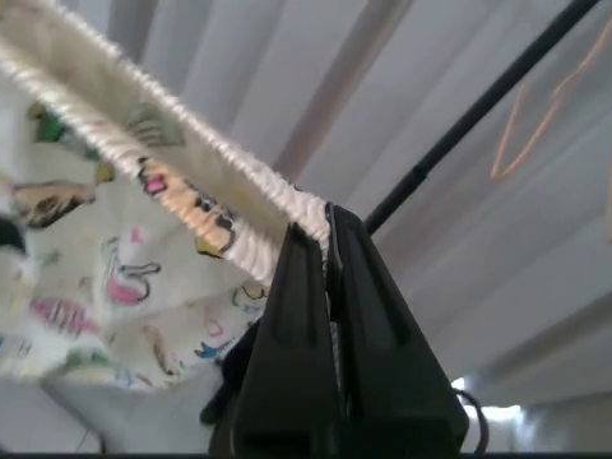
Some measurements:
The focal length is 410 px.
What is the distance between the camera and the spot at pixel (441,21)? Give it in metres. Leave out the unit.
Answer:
0.845
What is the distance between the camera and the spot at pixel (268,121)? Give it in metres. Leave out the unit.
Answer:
1.171
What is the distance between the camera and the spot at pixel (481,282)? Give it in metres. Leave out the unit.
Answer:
1.192
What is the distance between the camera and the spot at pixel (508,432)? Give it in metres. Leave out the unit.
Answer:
1.373
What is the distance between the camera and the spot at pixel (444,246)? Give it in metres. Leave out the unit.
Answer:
1.171
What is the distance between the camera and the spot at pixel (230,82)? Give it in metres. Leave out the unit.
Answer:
1.147
